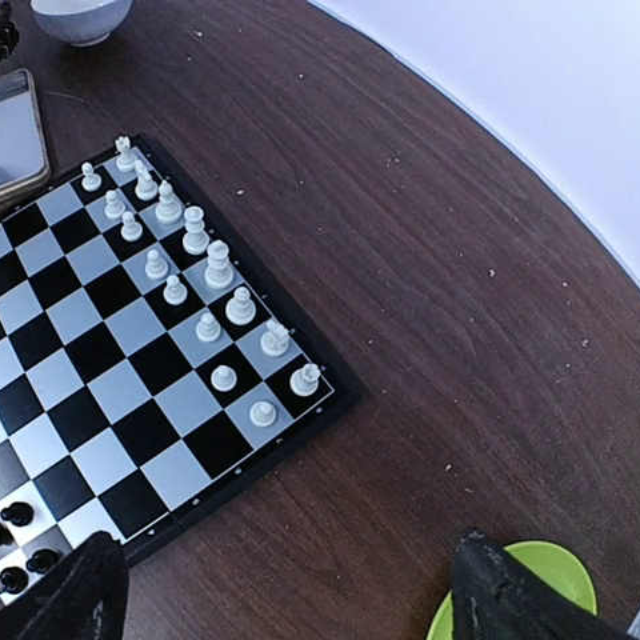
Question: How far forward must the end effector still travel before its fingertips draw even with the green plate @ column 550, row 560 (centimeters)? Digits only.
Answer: 10

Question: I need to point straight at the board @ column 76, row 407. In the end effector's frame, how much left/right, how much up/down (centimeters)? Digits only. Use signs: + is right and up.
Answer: [-13, -7]

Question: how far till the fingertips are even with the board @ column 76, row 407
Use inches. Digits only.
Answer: 6

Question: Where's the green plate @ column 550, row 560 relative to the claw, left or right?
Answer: right

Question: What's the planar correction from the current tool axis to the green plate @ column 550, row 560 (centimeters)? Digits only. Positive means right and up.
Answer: [19, -18]

